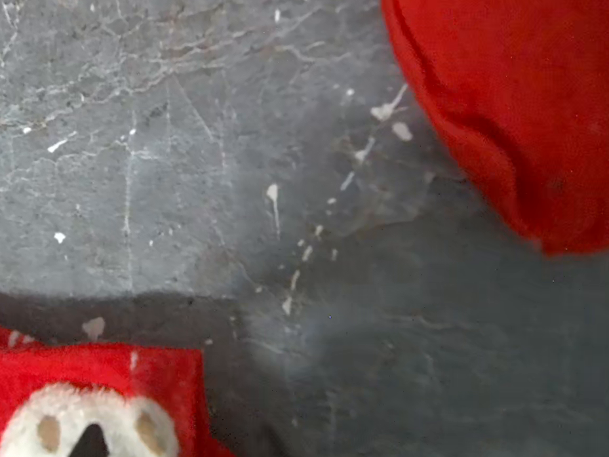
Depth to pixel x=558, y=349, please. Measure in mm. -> Around 112 millimetres.
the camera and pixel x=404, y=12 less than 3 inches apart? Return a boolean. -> False
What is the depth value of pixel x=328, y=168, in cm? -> 11.2 centimetres, roughly.
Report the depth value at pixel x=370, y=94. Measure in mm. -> About 110 millimetres.
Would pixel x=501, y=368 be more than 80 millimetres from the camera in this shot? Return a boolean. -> True
